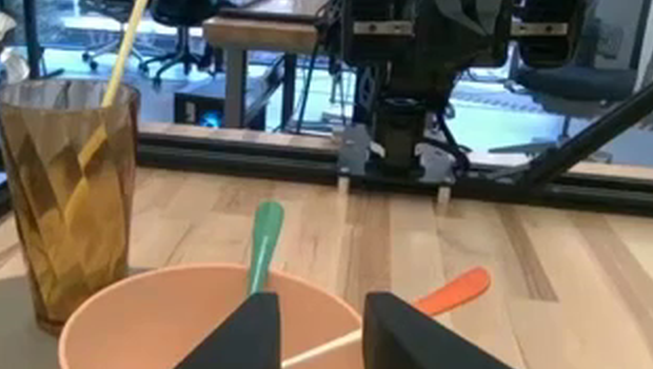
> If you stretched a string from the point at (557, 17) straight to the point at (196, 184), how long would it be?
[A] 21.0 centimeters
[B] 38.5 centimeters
[B] 38.5 centimeters
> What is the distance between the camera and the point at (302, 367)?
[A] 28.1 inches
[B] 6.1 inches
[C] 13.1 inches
[C] 13.1 inches
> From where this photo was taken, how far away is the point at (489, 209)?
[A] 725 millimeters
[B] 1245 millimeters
[A] 725 millimeters
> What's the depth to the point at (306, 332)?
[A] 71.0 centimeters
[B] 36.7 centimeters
[B] 36.7 centimeters
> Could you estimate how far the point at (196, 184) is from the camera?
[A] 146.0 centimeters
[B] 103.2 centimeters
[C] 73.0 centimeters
[C] 73.0 centimeters
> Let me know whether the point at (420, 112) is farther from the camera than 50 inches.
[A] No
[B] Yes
[A] No
